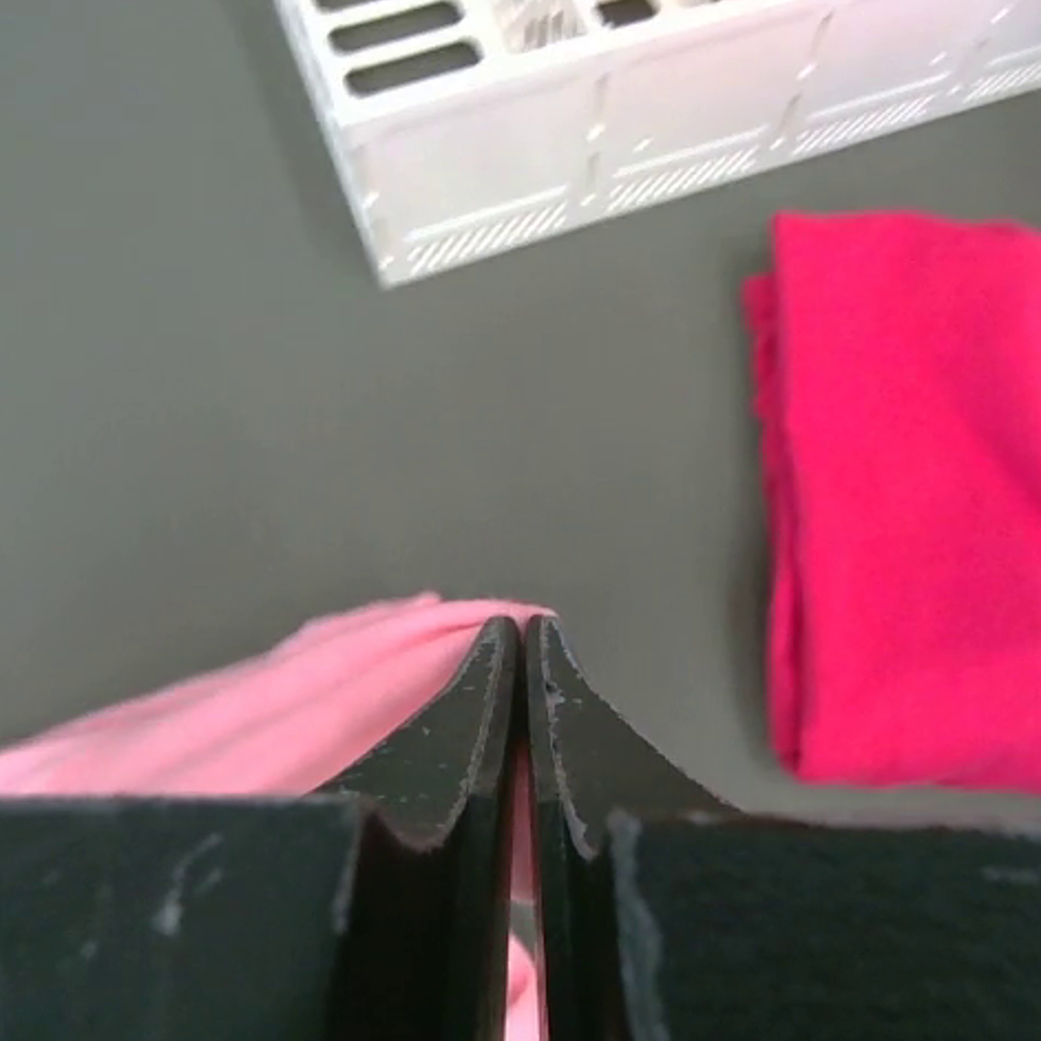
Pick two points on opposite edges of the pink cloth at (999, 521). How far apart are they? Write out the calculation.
True span ≈ 19.0 cm
Edge pixels: (999, 226), (999, 787)
Apparent span = 787 − 226 = 561 px
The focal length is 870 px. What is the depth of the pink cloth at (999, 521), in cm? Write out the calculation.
Distance = focal length × true span ÷ apparent span = 870 × 19.0 ÷ 561 = 29.5 cm
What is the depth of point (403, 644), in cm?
25.6
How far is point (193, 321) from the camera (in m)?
0.323
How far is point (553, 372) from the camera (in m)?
0.321
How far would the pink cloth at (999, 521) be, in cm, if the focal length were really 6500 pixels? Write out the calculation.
Distance = focal length × true span ÷ apparent span = 6500 × 19.0 ÷ 561 = 220.1 cm
